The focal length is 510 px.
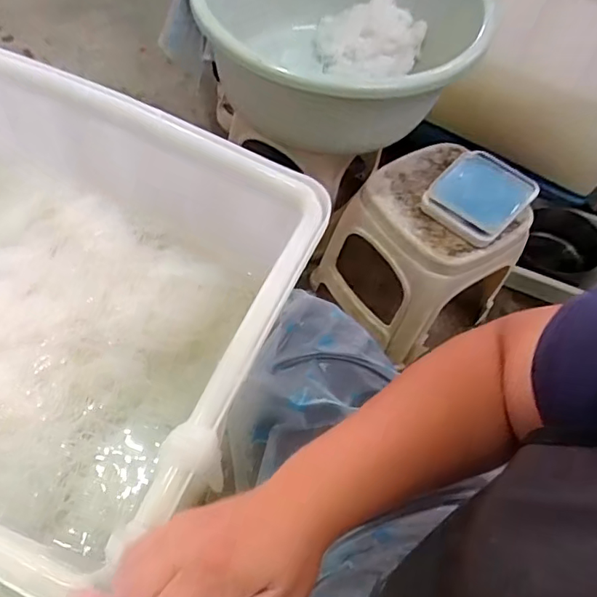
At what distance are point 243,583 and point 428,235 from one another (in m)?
0.720

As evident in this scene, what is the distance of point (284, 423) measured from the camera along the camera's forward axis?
0.499 m

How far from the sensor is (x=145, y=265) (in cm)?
69.4

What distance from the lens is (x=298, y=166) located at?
40.71 inches

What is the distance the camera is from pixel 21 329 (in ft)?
1.982

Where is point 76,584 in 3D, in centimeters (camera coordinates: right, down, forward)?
(-16.8, 21.6, 33.4)

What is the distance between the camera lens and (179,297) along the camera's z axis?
68.4 centimetres

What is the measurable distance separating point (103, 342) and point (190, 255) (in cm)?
17.3

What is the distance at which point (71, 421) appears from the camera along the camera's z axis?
0.556m

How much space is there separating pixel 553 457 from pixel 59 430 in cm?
51.1

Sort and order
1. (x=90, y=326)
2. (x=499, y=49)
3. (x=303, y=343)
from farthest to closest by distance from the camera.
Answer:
(x=499, y=49), (x=90, y=326), (x=303, y=343)

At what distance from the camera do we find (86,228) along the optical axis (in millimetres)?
708

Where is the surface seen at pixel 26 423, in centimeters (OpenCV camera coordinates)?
(-32.1, 14.7, 54.4)

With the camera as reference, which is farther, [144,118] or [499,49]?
[499,49]

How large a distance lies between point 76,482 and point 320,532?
36.3 centimetres

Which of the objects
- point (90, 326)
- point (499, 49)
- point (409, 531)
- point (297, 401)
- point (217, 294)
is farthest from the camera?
point (499, 49)

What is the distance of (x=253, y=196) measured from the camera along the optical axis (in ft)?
2.026

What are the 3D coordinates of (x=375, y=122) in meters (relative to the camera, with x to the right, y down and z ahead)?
(0.111, -0.264, 0.882)

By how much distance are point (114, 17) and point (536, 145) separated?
1105 millimetres

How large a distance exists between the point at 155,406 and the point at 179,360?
0.240 feet

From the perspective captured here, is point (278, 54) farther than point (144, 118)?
Yes

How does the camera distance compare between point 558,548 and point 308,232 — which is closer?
point 558,548

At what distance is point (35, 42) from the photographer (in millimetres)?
1426
